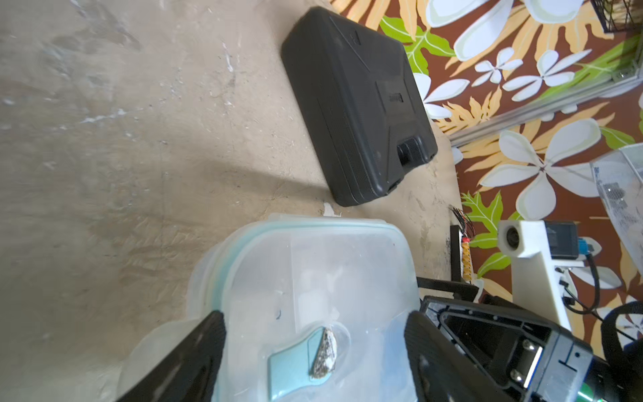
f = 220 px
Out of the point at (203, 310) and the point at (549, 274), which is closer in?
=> point at (203, 310)
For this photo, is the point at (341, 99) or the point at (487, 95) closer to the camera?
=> point at (341, 99)
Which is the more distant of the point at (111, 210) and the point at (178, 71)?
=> point at (178, 71)
